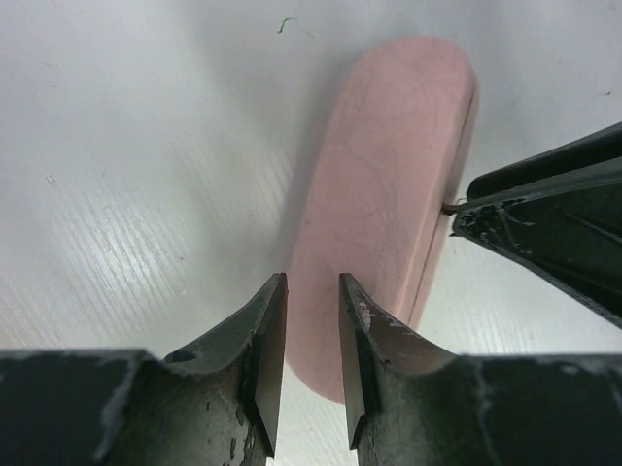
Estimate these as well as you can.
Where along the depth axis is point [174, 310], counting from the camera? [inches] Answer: 7.1 inches
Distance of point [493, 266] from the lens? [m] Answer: 0.231 meters
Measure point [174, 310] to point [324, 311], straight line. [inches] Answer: 2.8 inches
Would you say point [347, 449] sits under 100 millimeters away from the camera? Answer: No
